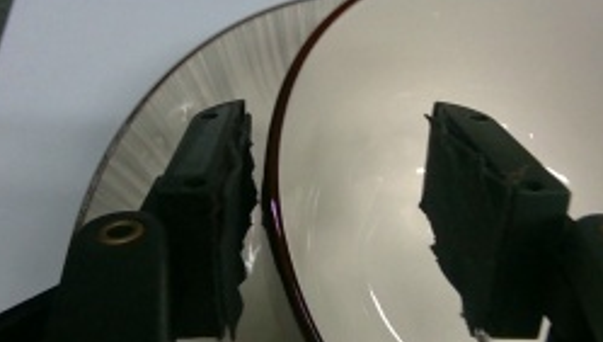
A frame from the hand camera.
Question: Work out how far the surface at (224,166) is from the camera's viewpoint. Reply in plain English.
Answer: The range from the camera to the surface at (224,166) is 83 mm.

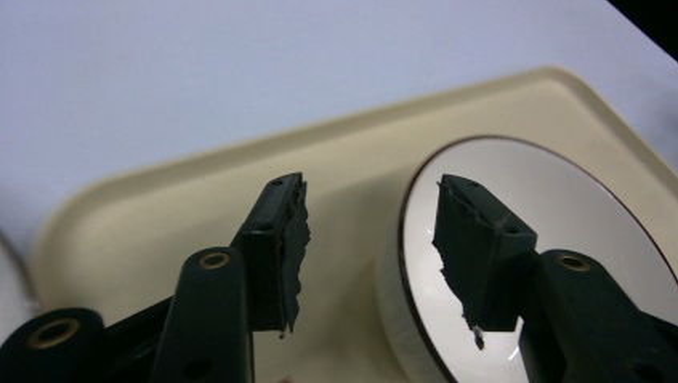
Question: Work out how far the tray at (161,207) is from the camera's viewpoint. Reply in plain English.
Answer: The range from the camera to the tray at (161,207) is 159 mm.

